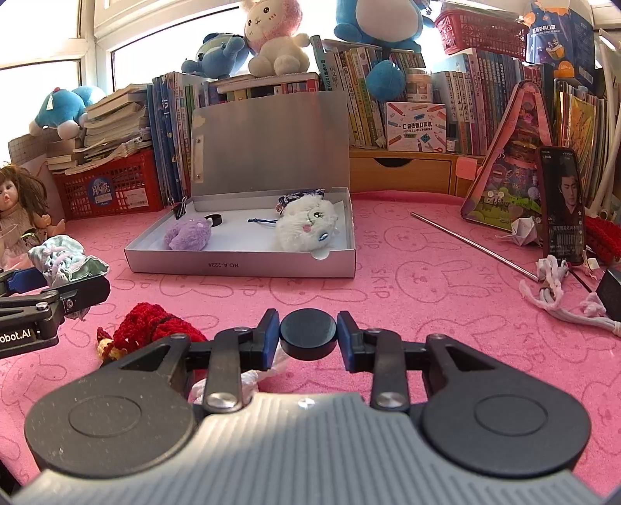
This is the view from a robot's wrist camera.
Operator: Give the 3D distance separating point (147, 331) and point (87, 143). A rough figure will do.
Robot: 61 centimeters.
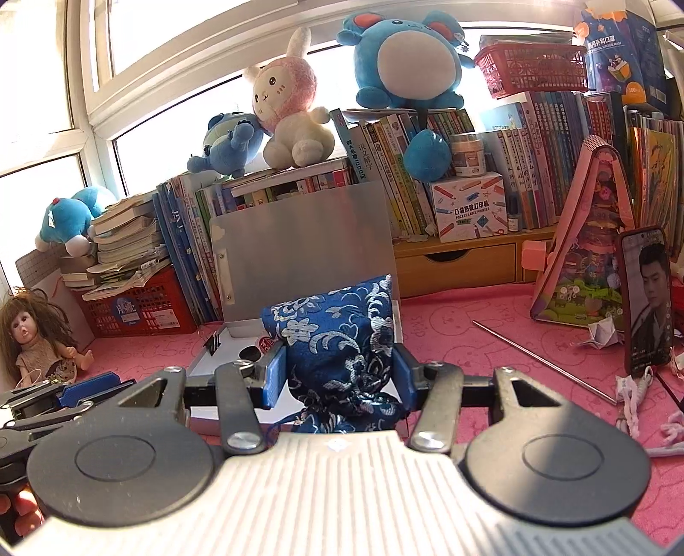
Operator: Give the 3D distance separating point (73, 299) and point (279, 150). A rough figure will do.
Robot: 65 centimeters.
